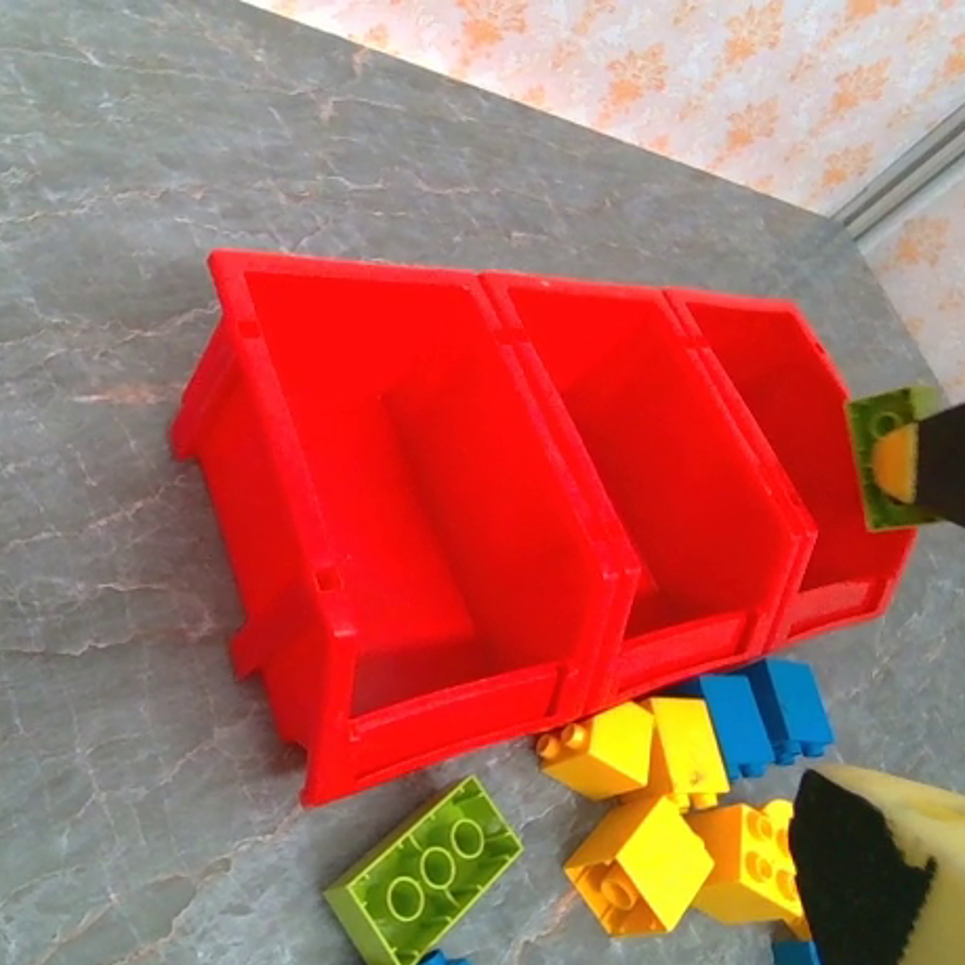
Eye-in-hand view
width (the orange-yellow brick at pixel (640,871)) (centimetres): 4.8
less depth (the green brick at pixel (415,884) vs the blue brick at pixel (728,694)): green brick
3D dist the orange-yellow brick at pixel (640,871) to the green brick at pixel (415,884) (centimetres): 8.9
